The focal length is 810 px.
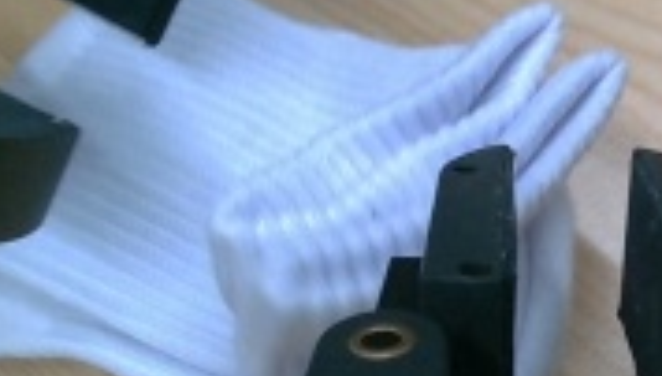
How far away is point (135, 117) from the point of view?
187 millimetres

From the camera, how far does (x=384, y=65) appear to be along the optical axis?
0.593 feet

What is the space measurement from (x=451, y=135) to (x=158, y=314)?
67mm

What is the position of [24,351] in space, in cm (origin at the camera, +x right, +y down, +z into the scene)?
(-5.7, 3.1, 16.9)

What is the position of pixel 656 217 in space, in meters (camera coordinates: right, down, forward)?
(0.036, 0.003, 0.085)

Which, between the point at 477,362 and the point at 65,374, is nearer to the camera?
the point at 477,362

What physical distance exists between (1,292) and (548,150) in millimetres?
115

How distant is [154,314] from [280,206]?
4.6cm

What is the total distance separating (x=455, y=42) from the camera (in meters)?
0.186

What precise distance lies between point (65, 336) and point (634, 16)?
0.135m

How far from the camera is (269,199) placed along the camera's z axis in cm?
12.6

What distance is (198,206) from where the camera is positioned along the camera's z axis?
0.174 meters

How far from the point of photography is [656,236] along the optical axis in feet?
0.277

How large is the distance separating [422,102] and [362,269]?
0.113 feet

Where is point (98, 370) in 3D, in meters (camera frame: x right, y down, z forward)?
(-0.042, 0.034, 0.163)

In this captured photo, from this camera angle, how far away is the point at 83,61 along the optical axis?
7.74 inches

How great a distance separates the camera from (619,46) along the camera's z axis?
17.2cm

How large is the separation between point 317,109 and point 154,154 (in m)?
0.035

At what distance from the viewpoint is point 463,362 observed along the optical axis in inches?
2.79
